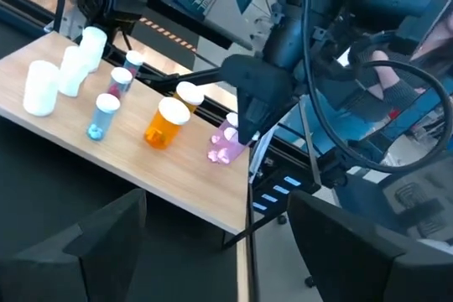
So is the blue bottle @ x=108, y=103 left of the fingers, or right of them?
left
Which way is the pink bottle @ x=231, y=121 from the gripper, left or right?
right
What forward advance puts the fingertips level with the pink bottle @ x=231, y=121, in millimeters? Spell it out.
three hundred thirty-three millimetres
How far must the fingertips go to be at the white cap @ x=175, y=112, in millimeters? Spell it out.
two hundred seventy-one millimetres
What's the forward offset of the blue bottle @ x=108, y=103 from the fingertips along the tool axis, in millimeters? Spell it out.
two hundred twenty-three millimetres
